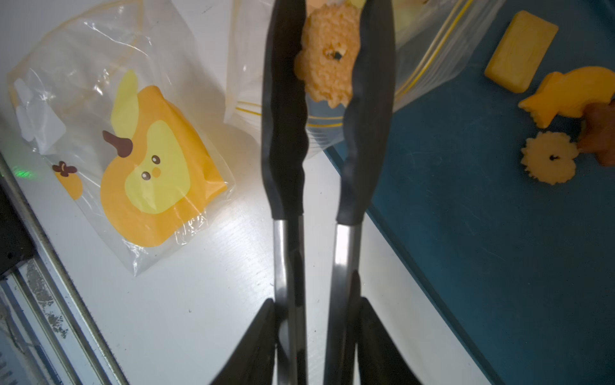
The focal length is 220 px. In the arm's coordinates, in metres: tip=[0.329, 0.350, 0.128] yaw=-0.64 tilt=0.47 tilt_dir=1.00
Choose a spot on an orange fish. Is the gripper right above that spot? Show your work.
Orange fish: at (567, 92)
Spot straight below the gripper: (313, 312)
Offset right in the image ≈ 0.206 m
Offset up in the image ≈ 0.126 m
Image right, in the arm's axes = (cos(yaw), sin(yaw)) = (cos(-0.64), sin(-0.64)) = (0.802, -0.597)
Image up, in the arm's axes = (-sin(yaw), cos(yaw)) = (0.597, 0.802)
Move = offset right * image right + offset up * image up = 0.206 * (0.802, -0.597) + 0.126 * (0.597, 0.802) = (0.240, -0.022) m
New position = tip + move = (0.329, 0.350) + (0.240, -0.022) = (0.569, 0.328) m
Distance to move = sqrt(0.240^2 + (-0.022)^2) = 0.241 m
Lined up (within 0.02 m)? 0.241 >= 0.02, so no
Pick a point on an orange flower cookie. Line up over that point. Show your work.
Orange flower cookie: at (549, 151)
Spot straight below the gripper: (313, 312)
Offset right in the image ≈ 0.199 m
Offset up in the image ≈ 0.082 m
Image right, in the arm's axes = (cos(yaw), sin(yaw)) = (cos(-0.64), sin(-0.64)) = (0.802, -0.597)
Image up, in the arm's axes = (-sin(yaw), cos(yaw)) = (0.597, 0.802)
Move = offset right * image right + offset up * image up = 0.199 * (0.802, -0.597) + 0.082 * (0.597, 0.802) = (0.209, -0.053) m
New position = tip + move = (0.329, 0.350) + (0.209, -0.053) = (0.538, 0.297) m
Distance to move = sqrt(0.209^2 + (-0.053)^2) = 0.216 m
Lined up already (within 0.02 m)? 0.216 >= 0.02, so no
